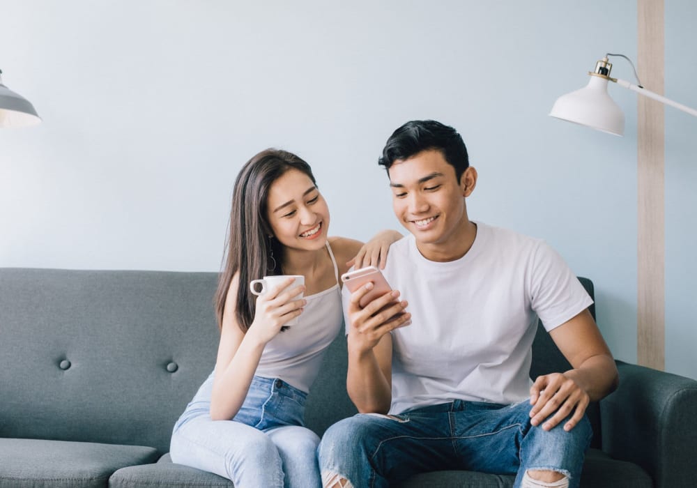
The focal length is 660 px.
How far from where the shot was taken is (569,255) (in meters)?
2.30

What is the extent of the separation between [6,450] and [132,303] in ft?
1.86

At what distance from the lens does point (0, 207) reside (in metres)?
2.47

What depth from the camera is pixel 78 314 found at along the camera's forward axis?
215 cm

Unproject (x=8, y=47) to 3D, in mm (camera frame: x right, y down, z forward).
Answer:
(-1278, -736, 2463)

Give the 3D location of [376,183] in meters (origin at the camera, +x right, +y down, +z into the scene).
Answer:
(0.10, -0.22, 2.35)

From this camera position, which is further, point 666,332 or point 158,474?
point 666,332

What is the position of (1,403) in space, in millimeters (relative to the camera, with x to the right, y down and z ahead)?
(-1115, 512, 2109)

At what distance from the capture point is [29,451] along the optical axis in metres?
1.78

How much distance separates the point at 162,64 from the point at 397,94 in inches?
34.4

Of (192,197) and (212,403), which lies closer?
(212,403)

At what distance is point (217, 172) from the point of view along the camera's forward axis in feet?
7.86

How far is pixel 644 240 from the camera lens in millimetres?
2279

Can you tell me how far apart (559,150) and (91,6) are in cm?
178

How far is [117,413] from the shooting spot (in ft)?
6.81

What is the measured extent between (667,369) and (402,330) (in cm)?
116

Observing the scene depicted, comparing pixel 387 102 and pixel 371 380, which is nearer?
pixel 371 380

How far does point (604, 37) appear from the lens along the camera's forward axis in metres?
2.27

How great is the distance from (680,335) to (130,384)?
1.86 m

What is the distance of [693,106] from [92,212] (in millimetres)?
2178

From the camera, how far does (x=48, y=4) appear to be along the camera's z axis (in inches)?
96.4
